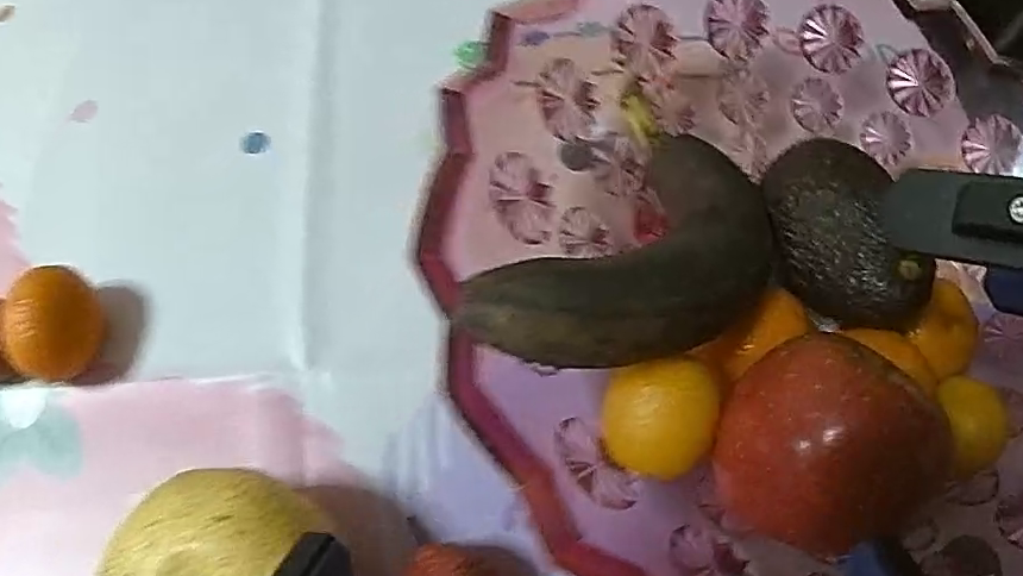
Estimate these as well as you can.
Operator: Report the point-to-point distance between the dark avocado located at <835, 256> and the yellow pear located at <201, 545>. Answer in cm.
Robot: 20.0 cm.
Operator: 2 cm of clearance, enough for the reddish fruit located at <829, 449>? (Y/N)
Robot: N.
Operator: Measure the straight-line distance from the reddish fruit located at <829, 449> to the small orange located at <49, 325>. Answer in cm.
Robot: 23.9 cm.
